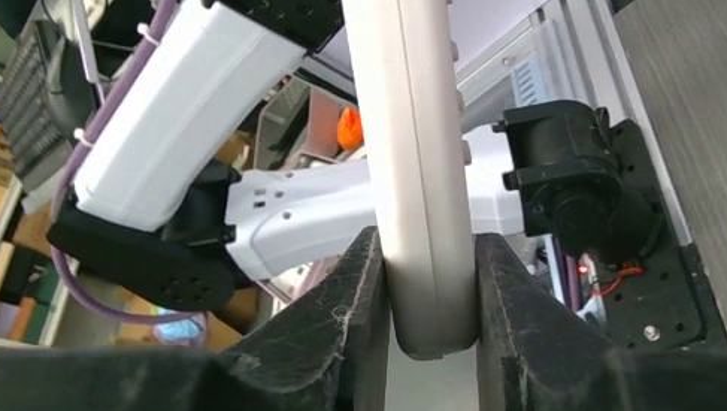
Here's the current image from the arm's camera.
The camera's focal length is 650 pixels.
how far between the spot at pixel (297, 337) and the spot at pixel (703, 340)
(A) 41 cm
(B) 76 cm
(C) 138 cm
A
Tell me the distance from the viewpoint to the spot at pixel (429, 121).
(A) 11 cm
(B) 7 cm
A
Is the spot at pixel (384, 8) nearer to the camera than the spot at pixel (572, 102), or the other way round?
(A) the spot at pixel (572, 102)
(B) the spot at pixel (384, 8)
B
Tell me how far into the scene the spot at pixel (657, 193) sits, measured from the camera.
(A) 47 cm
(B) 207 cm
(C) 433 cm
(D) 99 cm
A
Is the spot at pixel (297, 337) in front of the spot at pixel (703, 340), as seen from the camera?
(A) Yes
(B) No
A
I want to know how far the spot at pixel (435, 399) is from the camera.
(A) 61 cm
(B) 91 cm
A
